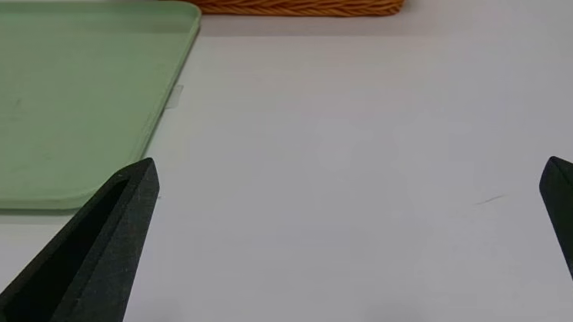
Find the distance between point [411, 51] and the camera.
About 404 millimetres

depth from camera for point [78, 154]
About 307 millimetres

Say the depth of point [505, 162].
About 288 millimetres

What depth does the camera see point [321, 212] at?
About 261 millimetres

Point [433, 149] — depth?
About 300 millimetres

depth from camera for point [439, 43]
About 412 millimetres

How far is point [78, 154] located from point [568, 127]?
About 307 millimetres

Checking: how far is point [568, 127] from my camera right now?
About 314 millimetres

